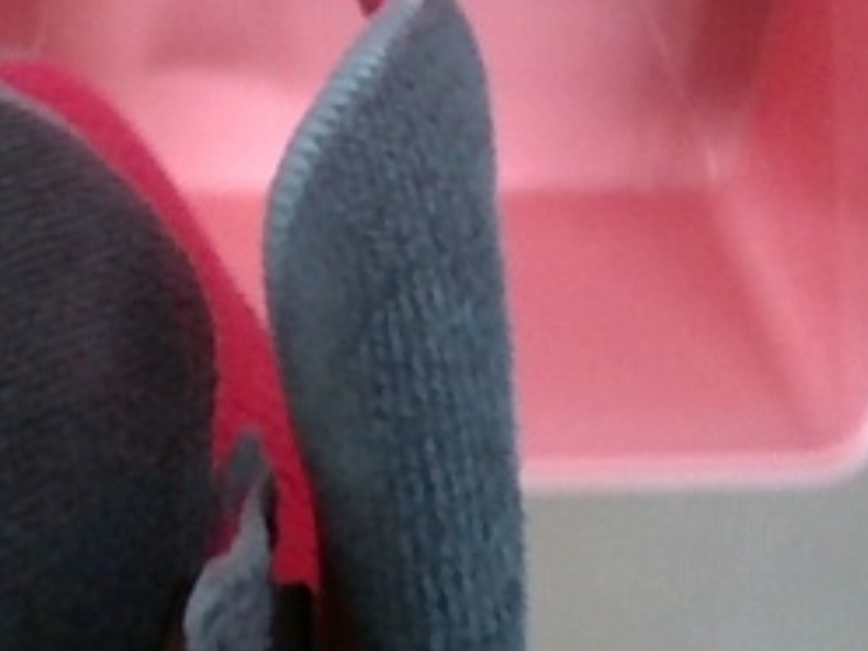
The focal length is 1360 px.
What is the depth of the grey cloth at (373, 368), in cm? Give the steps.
Physical span ≈ 2.5 cm
Endpoints: (286, 376), (509, 357)
Apparent span = sqrt((509 - 286)^2 + (376 - 357)^2) = 224 px
Depth = focal length * physical span / apparent span = 1360 * 2.5 / 224 = 15.2 cm
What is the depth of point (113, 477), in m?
0.165
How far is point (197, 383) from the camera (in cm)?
17.3
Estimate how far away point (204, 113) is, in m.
0.385
